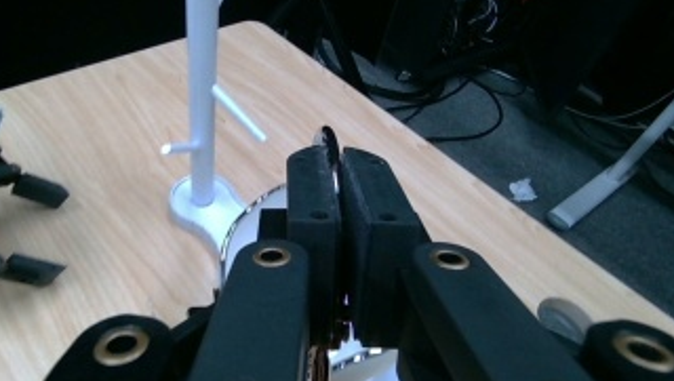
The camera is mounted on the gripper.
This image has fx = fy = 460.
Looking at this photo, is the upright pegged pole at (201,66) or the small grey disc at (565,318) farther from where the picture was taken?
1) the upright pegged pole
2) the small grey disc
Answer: 2
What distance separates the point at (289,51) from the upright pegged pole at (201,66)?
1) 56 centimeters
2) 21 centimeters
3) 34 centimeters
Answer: 3
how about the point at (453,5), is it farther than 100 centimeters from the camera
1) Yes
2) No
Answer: 1
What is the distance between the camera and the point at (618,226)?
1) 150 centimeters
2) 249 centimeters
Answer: 1
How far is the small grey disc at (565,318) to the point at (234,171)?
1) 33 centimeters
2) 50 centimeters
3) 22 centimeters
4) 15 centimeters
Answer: 1
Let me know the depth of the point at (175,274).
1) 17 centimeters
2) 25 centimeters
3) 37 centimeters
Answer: 3
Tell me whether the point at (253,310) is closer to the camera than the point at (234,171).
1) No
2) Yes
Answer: 2
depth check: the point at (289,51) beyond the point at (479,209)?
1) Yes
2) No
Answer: 1
